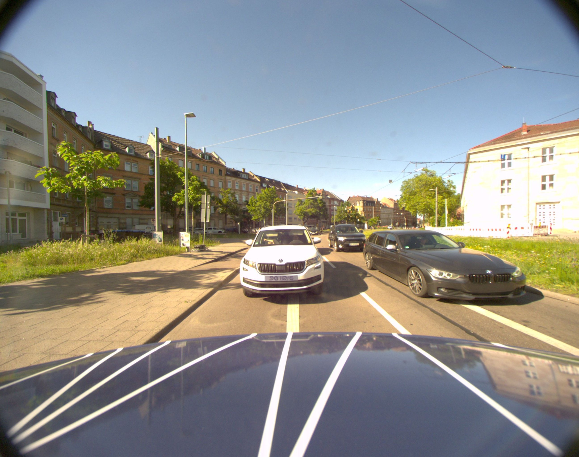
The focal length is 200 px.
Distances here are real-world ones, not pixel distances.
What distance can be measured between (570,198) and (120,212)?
222ft

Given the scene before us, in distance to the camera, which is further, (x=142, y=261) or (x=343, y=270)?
(x=142, y=261)

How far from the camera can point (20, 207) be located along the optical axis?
2151cm

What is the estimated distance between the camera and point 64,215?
24.2 m

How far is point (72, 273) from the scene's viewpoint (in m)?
6.73

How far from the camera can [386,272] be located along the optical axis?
5619mm

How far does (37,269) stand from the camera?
7.48m

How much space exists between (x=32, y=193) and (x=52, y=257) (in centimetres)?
2366

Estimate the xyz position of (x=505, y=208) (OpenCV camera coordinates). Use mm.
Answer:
(30173, -3052, 28555)

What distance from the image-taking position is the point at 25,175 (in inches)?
826

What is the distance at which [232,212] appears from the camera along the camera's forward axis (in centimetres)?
3772

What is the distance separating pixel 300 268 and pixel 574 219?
132ft

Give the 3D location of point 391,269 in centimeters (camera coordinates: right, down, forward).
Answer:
(264, 102, 533)

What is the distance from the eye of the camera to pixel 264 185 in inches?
2690

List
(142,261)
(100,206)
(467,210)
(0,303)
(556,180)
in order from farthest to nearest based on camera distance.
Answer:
(467,210) > (100,206) > (556,180) > (142,261) > (0,303)

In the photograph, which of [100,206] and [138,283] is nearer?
[138,283]

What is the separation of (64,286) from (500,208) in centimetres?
4289

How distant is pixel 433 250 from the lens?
17.3ft

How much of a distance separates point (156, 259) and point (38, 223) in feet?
86.1

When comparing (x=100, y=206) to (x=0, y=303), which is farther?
(x=100, y=206)

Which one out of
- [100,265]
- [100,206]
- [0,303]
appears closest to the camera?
[0,303]

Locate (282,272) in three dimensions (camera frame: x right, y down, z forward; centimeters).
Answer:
(-15, 79, 388)

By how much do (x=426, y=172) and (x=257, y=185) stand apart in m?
50.1
